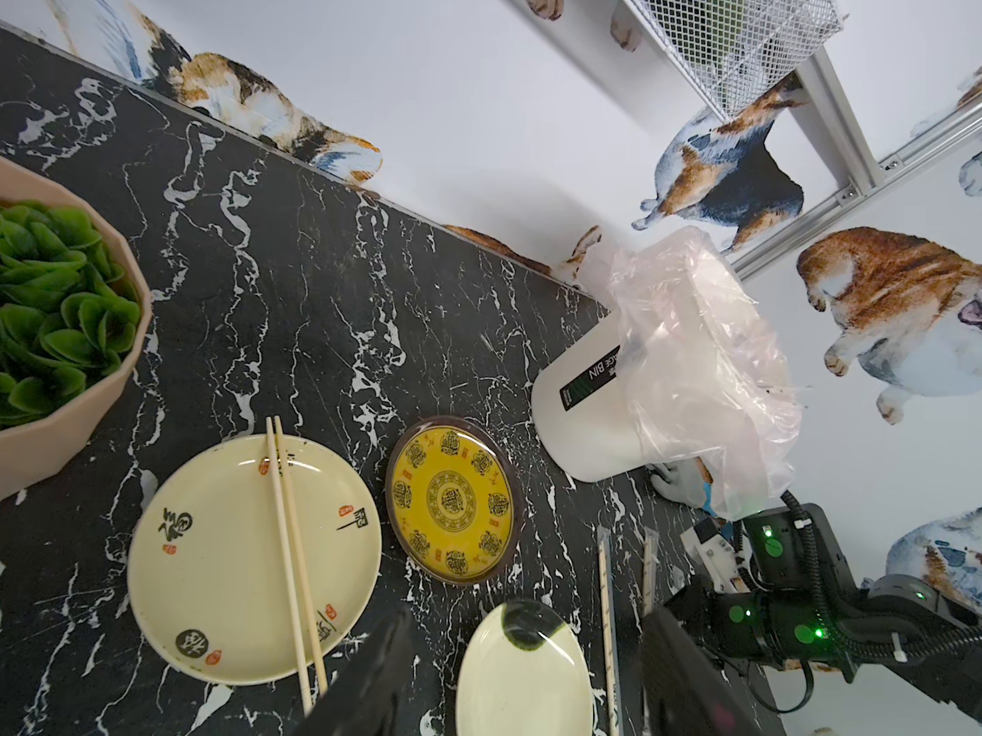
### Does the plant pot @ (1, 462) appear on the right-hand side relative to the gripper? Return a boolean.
false

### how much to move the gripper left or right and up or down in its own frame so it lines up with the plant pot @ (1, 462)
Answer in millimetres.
left 231mm and down 29mm

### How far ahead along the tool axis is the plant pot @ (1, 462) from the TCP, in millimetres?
about 97mm

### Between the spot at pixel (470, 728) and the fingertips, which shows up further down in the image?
the spot at pixel (470, 728)

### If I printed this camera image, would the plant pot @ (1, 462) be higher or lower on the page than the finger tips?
higher

